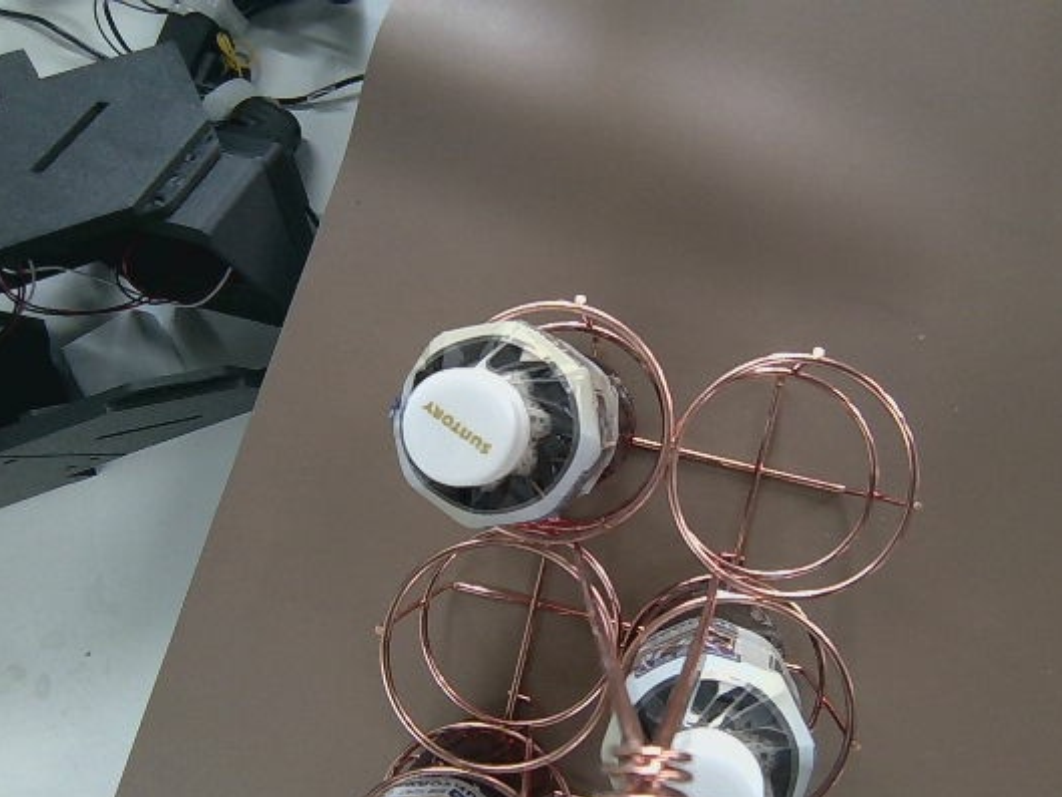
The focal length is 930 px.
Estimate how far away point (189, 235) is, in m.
0.415
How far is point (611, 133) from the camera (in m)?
0.440
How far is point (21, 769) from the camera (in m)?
0.577
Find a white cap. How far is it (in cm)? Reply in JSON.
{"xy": [466, 426], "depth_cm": 23.3}
